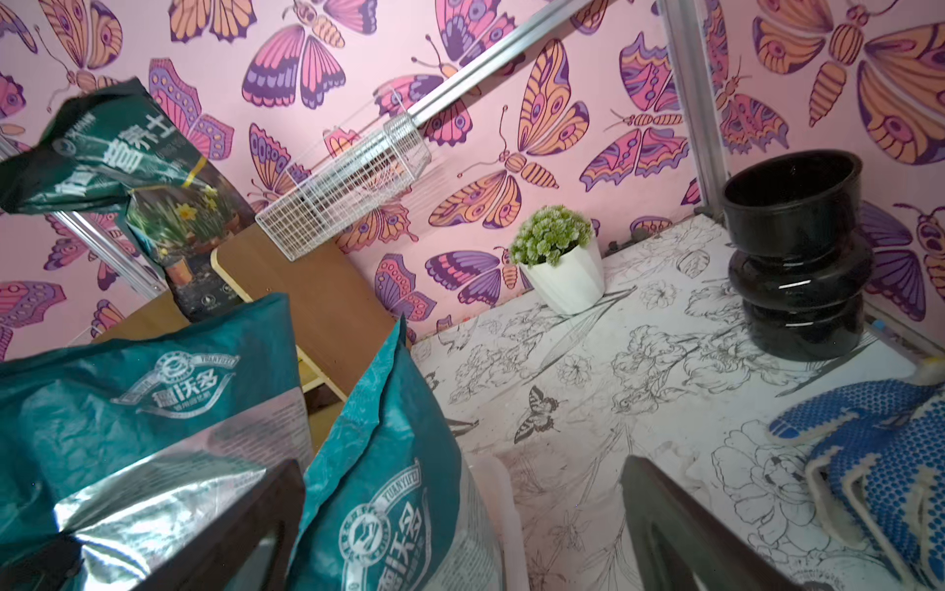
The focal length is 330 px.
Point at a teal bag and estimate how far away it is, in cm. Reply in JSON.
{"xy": [395, 528], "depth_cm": 16.1}
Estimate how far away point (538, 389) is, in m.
0.51
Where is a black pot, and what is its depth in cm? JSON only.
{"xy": [789, 214], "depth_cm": 27.6}
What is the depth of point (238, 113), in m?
0.62
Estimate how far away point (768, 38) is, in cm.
38.4
